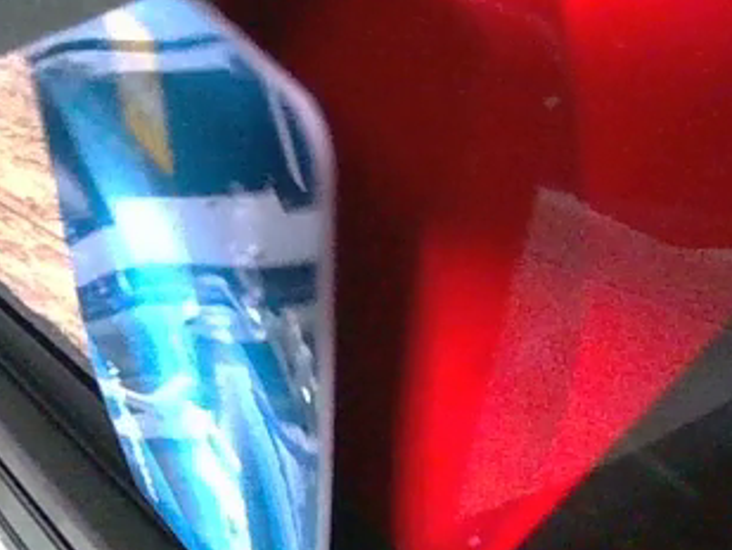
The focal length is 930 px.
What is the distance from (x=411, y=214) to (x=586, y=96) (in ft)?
0.050

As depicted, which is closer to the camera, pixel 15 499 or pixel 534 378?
pixel 534 378

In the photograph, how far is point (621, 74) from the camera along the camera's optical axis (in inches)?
1.62

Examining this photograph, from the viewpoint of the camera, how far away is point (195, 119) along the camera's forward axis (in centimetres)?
6.7

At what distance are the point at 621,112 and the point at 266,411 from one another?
4.2 centimetres

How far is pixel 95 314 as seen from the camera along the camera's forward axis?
94 mm

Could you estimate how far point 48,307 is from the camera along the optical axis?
0.398 feet

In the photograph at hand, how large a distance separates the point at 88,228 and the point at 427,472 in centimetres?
4.3

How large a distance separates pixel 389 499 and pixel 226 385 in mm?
18

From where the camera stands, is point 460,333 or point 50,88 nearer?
point 460,333

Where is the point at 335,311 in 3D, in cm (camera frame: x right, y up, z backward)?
(-0.2, -0.3, -6.6)

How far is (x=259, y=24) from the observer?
60mm

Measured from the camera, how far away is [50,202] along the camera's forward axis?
10.5cm

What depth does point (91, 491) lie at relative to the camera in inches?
6.17

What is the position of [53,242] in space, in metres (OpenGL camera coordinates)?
(-0.038, 0.004, -0.110)

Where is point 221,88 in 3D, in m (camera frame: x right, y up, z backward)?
(-0.010, 0.012, -0.063)

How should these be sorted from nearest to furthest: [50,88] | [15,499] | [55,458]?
1. [50,88]
2. [55,458]
3. [15,499]

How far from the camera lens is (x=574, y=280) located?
48 mm

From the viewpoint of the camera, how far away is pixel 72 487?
15.7 centimetres

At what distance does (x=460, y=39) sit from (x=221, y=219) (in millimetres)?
28

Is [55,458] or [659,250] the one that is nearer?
[659,250]

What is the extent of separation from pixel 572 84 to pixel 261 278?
31mm

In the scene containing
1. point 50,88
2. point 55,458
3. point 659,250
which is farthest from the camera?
point 55,458
